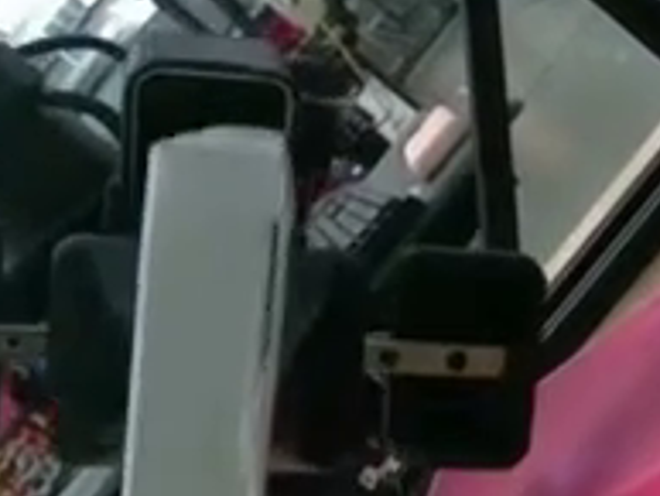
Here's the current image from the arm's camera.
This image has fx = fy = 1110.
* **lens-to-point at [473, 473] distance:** 54.1 centimetres
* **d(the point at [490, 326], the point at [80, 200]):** 14.3 centimetres
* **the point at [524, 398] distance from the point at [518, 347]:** 1.5 centimetres
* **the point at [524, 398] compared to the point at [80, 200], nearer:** the point at [524, 398]
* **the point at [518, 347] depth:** 31.3 centimetres
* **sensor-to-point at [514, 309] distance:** 31.1 centimetres
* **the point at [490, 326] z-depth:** 31.1 centimetres
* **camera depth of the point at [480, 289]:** 31.0 centimetres
